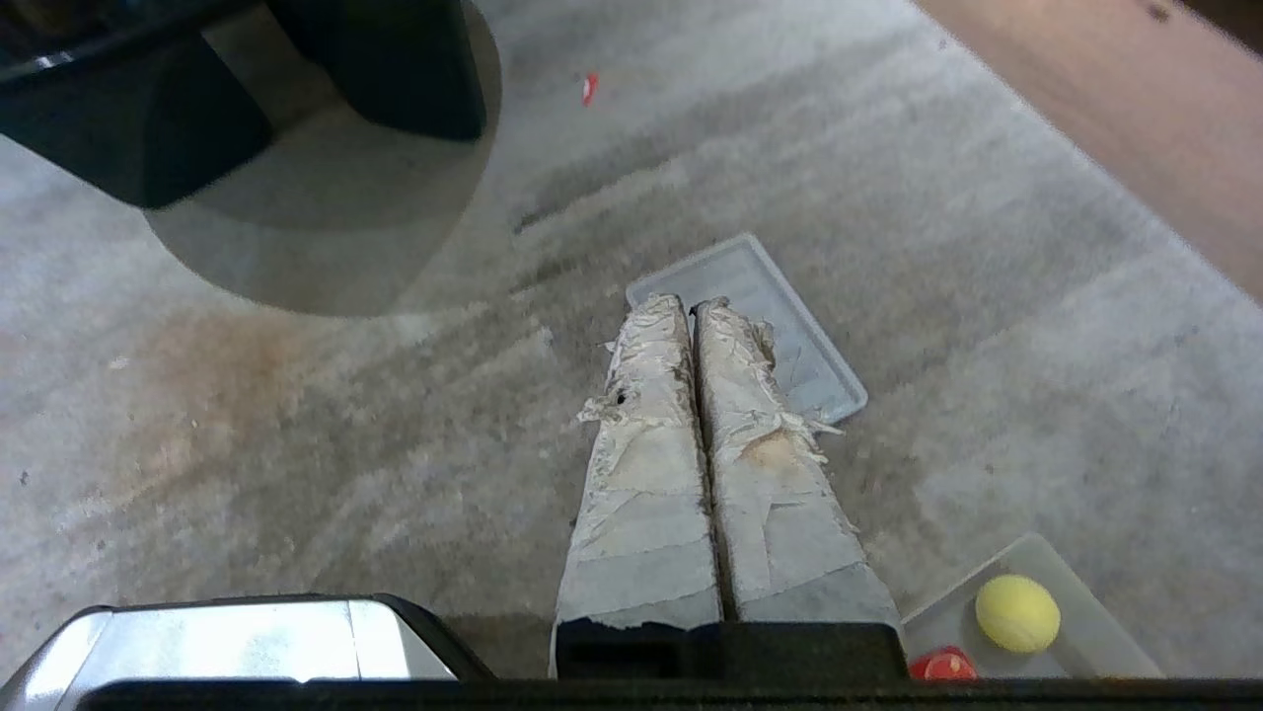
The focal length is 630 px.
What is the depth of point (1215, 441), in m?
0.655
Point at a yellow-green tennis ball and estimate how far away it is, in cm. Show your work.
Location: (1014, 605)
Endpoints: (1001, 646), (1034, 581)
Size in pixels = sqrt((1034 - 1001)**2 + (646 - 581)**2) = 73 px
Actual size ~ 6.6 cm
Distance from the camera = focal length * actual size / size in pixels = 630 * 6.6 / 73 = 57.0 cm
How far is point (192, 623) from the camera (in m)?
0.445
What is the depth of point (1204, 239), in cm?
76.4
